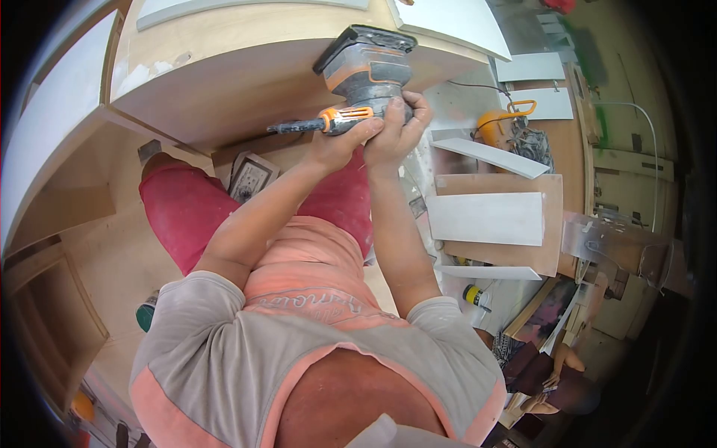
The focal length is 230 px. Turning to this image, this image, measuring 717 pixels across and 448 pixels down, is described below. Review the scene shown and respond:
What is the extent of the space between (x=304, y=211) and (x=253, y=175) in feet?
0.679

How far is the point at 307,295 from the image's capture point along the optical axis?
11.99 inches

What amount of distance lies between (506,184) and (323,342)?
1.261m

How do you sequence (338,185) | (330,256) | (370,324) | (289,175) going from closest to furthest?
(370,324) < (289,175) < (330,256) < (338,185)

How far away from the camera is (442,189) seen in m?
1.413

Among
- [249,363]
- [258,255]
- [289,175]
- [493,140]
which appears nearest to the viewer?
[249,363]

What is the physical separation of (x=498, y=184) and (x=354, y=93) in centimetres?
116.9

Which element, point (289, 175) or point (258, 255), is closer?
point (289, 175)

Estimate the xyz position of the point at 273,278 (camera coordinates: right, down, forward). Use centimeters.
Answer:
(-11.0, 7.3, 30.7)

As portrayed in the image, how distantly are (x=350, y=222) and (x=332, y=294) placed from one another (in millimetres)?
239

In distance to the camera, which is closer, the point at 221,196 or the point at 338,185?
the point at 221,196

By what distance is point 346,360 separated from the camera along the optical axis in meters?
0.179

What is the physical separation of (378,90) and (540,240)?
1.242 m

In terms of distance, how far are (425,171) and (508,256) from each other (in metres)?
0.773

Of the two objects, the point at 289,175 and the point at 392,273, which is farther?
the point at 392,273

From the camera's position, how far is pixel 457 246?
4.945ft

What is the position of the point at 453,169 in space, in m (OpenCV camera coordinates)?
(0.733, -0.409, 1.492)

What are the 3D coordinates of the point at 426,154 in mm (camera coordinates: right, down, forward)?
(490, -474, 1389)

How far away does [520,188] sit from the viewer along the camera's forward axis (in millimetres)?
998

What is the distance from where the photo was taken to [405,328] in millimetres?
249

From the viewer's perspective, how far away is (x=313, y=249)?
40.6 cm

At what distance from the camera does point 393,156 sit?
0.263 m

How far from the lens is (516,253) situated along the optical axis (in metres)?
1.126
